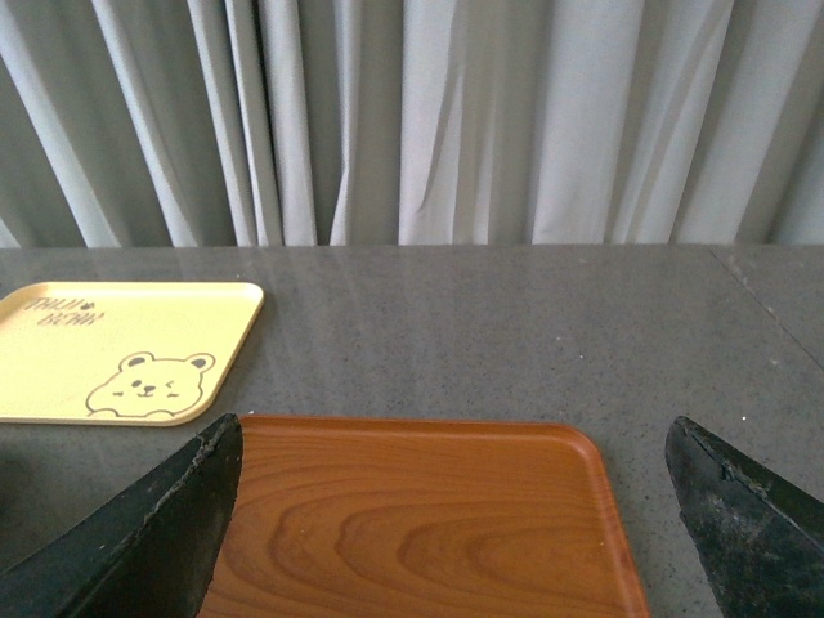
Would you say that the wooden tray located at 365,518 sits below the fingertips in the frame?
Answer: yes
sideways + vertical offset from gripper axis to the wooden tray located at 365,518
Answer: left: 4.1 cm, down: 22.6 cm
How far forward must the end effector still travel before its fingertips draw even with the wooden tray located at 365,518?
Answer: 15.8 cm
